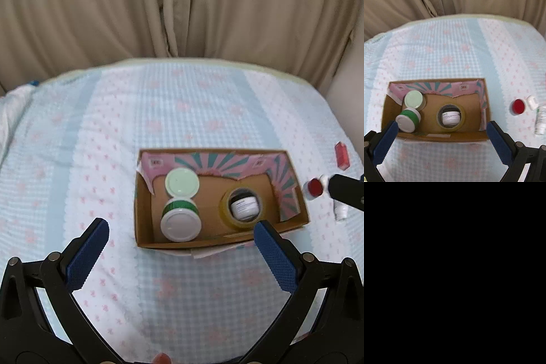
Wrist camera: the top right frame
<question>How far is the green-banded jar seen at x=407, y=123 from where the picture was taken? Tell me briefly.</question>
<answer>Its depth is about 294 mm.</answer>
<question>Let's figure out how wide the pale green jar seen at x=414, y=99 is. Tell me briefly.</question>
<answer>I'd put it at 76 mm.</answer>
